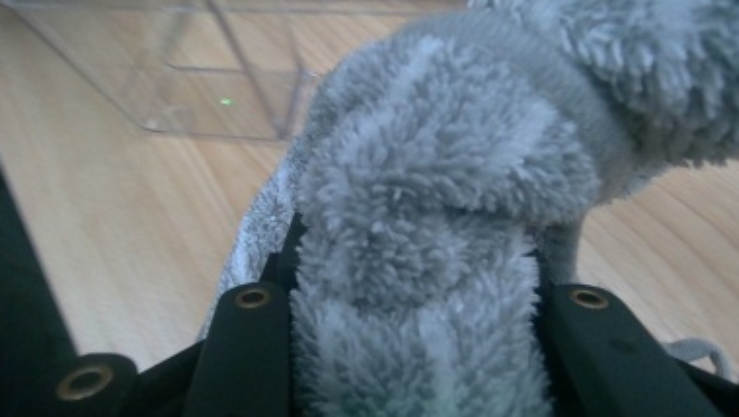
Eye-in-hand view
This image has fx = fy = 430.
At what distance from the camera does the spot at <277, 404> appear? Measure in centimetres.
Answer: 5.2 cm
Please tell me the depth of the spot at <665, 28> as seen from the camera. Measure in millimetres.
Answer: 64 mm
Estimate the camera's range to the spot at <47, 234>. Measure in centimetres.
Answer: 19.7 cm
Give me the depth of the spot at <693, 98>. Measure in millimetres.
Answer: 64 mm
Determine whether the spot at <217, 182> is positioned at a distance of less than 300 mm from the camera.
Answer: yes
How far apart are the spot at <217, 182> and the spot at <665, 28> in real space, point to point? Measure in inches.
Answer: 7.1 in
